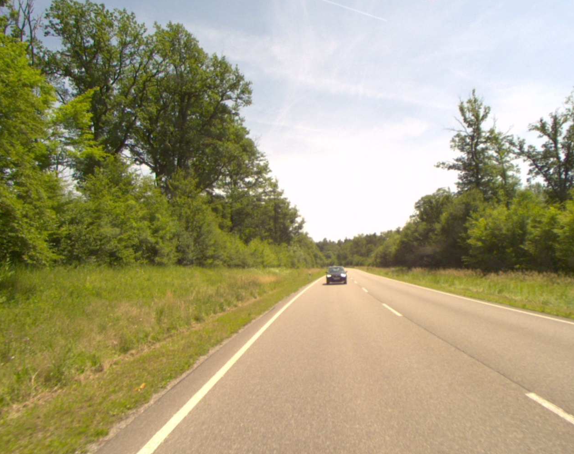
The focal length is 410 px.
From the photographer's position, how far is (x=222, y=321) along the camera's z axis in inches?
513

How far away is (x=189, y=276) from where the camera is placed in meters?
22.6

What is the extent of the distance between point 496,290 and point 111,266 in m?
18.4

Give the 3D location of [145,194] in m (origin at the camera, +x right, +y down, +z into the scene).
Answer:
(-7.96, -1.70, 24.58)

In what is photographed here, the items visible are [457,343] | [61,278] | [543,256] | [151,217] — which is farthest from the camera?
[543,256]

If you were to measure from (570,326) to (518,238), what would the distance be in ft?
72.7

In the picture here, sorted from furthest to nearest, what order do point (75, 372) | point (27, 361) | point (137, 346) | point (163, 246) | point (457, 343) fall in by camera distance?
1. point (163, 246)
2. point (137, 346)
3. point (457, 343)
4. point (27, 361)
5. point (75, 372)

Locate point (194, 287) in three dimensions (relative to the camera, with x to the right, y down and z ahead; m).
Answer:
(-4.44, 2.99, 20.21)

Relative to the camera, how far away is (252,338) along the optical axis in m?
9.75

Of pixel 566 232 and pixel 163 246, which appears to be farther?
pixel 566 232

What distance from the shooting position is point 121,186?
22392 millimetres

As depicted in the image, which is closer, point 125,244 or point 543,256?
point 125,244

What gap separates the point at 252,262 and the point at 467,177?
110ft

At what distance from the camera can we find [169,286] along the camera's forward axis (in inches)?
710

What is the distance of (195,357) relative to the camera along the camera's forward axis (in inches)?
306

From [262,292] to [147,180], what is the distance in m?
9.01

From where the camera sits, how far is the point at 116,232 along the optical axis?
59.0ft

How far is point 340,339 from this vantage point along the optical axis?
9.08 metres

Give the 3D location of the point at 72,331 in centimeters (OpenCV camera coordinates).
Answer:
(-466, 231, 922)

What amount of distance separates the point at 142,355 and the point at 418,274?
1394 inches

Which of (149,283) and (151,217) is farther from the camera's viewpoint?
(151,217)

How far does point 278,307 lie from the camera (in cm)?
1699

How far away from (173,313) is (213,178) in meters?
35.0
